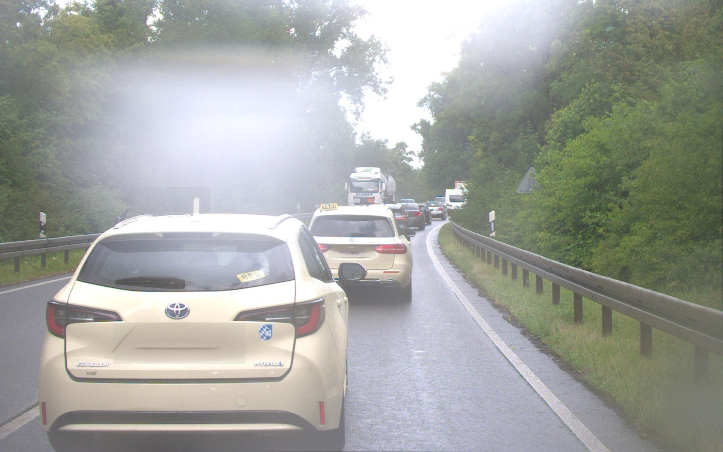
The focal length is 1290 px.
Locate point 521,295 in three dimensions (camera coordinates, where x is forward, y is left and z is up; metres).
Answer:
(19.04, -2.39, -1.09)

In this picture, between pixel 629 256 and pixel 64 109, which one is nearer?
pixel 629 256

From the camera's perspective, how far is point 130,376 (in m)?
6.73

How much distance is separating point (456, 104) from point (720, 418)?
168 feet

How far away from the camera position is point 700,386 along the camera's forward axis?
9.94 metres

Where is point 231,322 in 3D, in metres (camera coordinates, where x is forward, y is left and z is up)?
(6.71, 0.66, -0.52)

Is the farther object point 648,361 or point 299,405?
point 648,361

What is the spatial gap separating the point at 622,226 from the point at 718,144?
11.9 feet

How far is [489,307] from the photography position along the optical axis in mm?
18962

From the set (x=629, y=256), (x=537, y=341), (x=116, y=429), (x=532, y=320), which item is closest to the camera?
(x=116, y=429)

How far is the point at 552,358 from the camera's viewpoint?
13010 mm

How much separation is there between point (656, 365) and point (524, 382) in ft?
3.74

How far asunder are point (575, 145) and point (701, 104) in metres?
8.99

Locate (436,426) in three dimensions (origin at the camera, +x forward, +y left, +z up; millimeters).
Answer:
(8772, -527, -1385)

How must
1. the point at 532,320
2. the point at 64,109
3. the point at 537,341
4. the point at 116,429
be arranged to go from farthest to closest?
the point at 64,109, the point at 532,320, the point at 537,341, the point at 116,429

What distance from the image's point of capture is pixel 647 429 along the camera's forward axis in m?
8.46

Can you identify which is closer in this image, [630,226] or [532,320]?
[532,320]

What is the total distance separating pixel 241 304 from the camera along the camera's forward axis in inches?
266

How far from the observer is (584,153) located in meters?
34.3

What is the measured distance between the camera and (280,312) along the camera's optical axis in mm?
6839

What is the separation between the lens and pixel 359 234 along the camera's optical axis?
19167 mm

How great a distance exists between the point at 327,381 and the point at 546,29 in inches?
1904

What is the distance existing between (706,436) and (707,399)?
4.16ft
